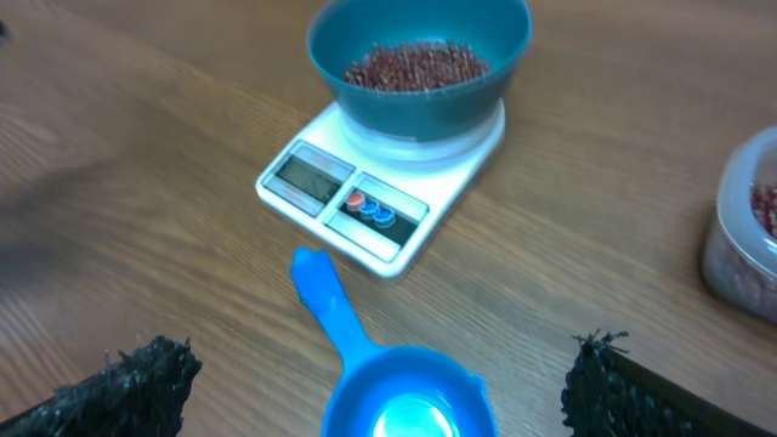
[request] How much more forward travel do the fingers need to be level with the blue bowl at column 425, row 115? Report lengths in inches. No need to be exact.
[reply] around 8 in
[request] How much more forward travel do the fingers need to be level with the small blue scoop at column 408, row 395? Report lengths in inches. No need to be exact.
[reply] around 4 in
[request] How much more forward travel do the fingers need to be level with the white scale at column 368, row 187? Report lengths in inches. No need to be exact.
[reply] around 9 in
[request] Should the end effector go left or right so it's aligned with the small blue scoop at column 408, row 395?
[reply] right
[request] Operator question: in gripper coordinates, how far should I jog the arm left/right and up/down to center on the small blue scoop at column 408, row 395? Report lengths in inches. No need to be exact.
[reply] right 1 in, then down 5 in
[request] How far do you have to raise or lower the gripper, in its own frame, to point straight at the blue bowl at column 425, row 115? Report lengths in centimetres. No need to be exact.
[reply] up 2 cm
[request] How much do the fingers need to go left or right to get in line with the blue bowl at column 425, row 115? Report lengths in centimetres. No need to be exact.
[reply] right 3 cm
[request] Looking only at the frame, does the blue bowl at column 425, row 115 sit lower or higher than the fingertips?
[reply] higher
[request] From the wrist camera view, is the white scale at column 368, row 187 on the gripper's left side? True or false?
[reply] true
